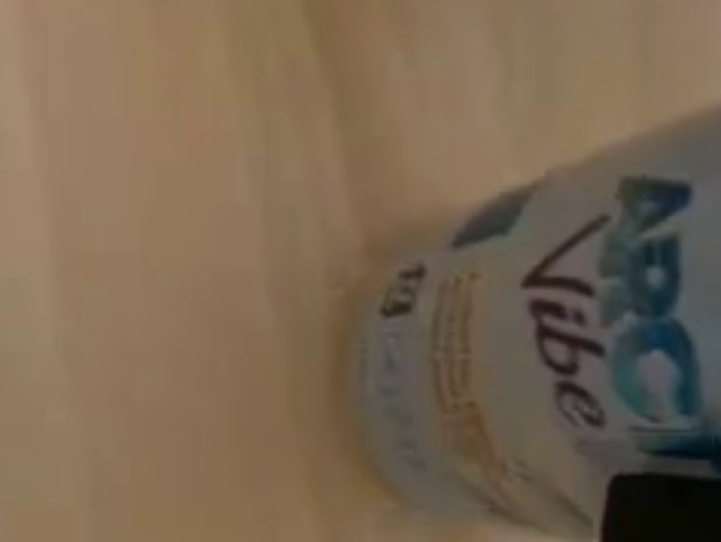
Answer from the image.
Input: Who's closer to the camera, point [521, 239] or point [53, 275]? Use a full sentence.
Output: Weighing point [521, 239] against point [53, 275] for camera distance, the nearer is point [521, 239].
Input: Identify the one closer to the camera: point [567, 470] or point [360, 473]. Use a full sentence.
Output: Looking at point [567, 470] and point [360, 473], what sits nearer the lens is point [567, 470].
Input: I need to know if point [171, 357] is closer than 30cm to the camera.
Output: yes
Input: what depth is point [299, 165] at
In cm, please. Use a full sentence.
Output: The photo places point [299, 165] at a depth of 18.2cm.
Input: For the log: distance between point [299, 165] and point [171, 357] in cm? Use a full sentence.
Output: Between point [299, 165] and point [171, 357], the distance is 4.2cm.
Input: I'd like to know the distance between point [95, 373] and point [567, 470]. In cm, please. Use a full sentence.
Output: The Euclidean distance from point [95, 373] to point [567, 470] measures 7.8cm.
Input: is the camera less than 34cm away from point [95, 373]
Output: yes
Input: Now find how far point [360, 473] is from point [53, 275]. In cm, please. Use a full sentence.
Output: Point [360, 473] lies at a distance from point [53, 275] of about 6.5cm.
